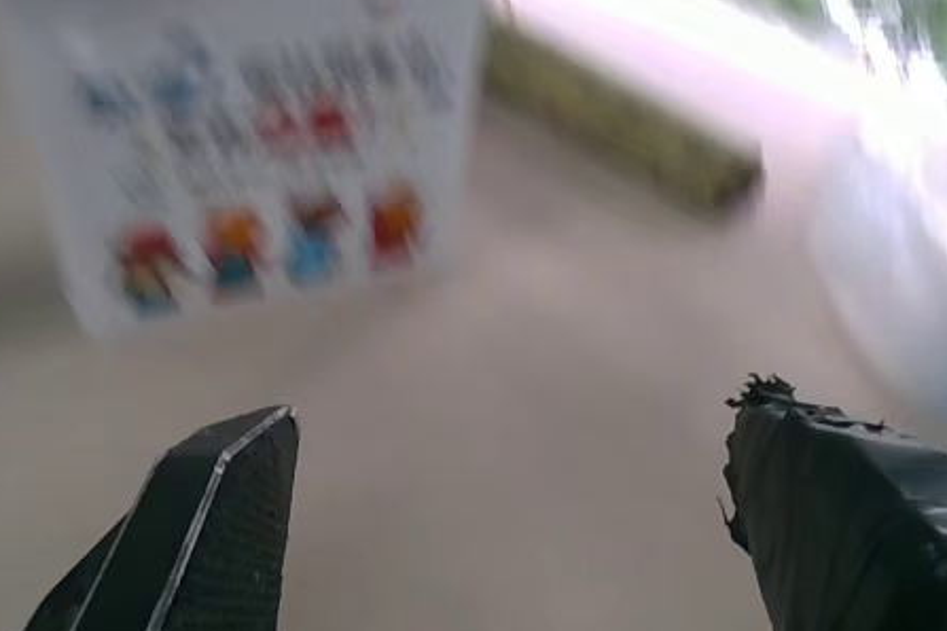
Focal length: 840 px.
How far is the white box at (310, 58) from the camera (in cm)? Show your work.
Physical size ≈ 17.1 cm
Edge pixels: (25, 116), (482, 24)
Apparent size = √((482 - 25)² + (116 - 24)²) = 466 px
Depth = focal length × physical size / apparent size = 840 × 17.1 / 466 = 30.8 cm
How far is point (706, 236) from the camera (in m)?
0.410
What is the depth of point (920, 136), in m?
0.355
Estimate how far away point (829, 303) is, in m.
0.387
